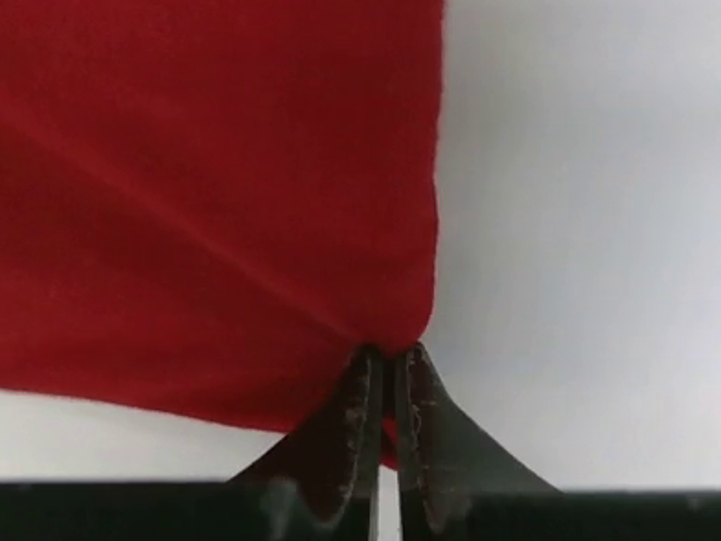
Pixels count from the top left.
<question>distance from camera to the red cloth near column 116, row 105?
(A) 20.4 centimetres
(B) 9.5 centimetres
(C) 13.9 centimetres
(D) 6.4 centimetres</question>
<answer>C</answer>
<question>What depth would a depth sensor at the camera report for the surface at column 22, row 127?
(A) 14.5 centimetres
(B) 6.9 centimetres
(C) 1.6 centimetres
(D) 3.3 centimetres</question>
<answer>A</answer>
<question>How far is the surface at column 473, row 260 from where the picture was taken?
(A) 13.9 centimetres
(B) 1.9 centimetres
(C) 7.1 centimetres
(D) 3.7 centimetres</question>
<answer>A</answer>
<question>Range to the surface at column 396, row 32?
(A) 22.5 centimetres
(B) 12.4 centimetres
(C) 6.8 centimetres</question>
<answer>B</answer>
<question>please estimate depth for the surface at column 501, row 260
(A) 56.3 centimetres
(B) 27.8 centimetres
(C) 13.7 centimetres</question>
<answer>C</answer>
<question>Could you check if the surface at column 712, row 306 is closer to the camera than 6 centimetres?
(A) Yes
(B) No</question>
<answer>B</answer>
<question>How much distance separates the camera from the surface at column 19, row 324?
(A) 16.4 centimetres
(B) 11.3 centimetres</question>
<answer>A</answer>
